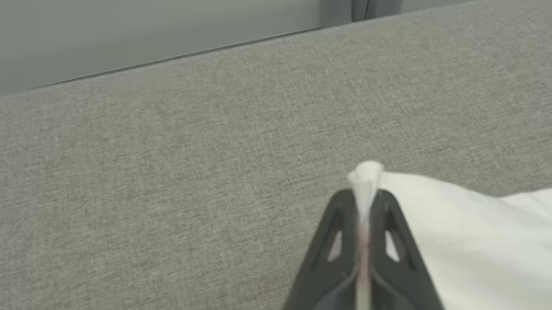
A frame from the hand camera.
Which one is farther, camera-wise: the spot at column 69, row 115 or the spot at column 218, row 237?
The spot at column 69, row 115.
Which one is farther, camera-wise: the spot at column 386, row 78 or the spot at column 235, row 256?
The spot at column 386, row 78.
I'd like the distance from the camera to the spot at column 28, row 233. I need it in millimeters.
About 204 millimetres.
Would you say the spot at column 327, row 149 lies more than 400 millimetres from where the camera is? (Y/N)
N.
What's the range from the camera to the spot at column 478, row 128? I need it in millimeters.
About 218 millimetres.
